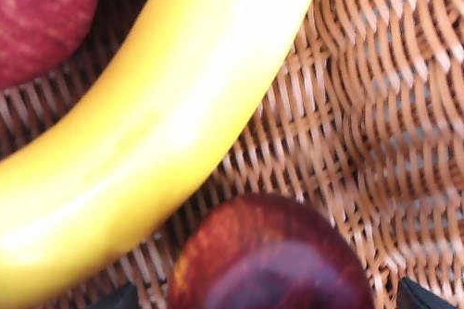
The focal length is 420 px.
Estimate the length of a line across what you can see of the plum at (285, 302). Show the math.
Real size ≈ 5.6 cm
Edge pixels: (167, 302), (372, 302)
Apparent size = 372 - 167 = 205 px
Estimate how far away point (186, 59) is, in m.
0.112
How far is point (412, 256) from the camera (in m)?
0.155
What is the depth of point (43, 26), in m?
0.106
